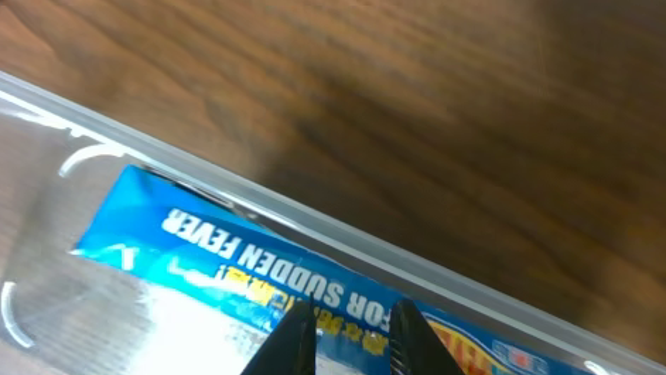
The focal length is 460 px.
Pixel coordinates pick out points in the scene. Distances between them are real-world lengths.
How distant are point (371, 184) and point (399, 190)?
0.01m

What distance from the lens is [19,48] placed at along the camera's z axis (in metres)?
0.23

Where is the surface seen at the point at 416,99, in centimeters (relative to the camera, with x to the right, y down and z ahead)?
(4.0, -4.1, 21.4)

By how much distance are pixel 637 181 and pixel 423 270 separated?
4.26 inches

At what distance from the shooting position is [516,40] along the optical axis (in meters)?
0.21

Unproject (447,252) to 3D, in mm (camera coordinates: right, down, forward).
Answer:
(53, 30, 211)

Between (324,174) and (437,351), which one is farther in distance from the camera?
(324,174)

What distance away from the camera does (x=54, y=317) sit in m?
0.22

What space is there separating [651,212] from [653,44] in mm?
80

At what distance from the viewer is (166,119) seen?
0.22m

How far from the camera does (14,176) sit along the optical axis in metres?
0.23

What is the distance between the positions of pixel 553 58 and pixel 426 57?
0.06 meters

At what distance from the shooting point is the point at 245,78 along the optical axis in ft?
0.72

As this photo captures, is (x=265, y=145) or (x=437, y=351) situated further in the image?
(x=265, y=145)

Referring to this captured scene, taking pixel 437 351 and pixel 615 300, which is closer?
pixel 437 351

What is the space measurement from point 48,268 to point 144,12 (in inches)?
5.13

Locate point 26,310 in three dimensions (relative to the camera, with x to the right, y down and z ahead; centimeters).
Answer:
(-14.4, 5.8, 22.3)

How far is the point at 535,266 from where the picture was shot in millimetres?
209

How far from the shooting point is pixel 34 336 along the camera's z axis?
222 millimetres

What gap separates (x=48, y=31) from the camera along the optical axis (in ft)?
0.74
